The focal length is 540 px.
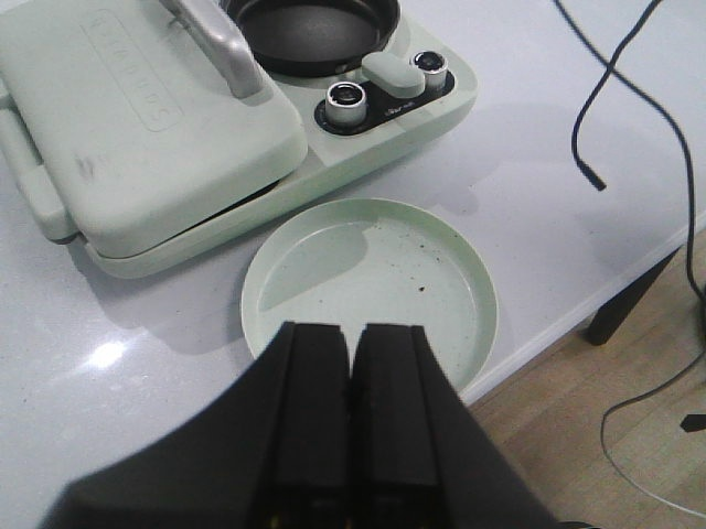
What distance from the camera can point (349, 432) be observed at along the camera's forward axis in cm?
8.3

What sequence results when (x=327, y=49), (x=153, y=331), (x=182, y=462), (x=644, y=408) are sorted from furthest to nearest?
(x=644, y=408), (x=327, y=49), (x=153, y=331), (x=182, y=462)

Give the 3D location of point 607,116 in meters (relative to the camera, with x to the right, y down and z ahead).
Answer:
(0.253, -0.124, 0.543)

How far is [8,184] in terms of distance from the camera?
46.6 cm

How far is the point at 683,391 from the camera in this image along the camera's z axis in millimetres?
1245

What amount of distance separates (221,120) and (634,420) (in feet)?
3.92

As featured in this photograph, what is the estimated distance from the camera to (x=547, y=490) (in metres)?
1.11

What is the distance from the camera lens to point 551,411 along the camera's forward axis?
120.6 centimetres

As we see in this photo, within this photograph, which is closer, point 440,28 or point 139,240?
point 139,240

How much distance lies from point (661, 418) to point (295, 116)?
1.20 metres

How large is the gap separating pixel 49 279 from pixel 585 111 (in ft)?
1.66

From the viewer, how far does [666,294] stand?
139.2 cm

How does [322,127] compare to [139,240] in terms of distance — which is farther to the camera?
[322,127]

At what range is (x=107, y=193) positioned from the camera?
1.124 feet

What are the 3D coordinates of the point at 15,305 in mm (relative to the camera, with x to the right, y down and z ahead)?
(-248, 48, 400)

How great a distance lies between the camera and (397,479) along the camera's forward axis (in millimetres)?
71

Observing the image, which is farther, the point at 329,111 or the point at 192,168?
the point at 329,111

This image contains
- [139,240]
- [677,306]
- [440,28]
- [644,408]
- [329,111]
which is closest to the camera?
[139,240]

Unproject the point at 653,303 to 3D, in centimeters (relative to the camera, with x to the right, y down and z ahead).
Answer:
(75.6, 16.1, 137.7)

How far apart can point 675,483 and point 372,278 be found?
1.07m

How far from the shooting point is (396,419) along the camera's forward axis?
83mm

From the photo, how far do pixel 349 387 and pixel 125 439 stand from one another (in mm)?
306

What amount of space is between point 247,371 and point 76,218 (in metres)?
0.29
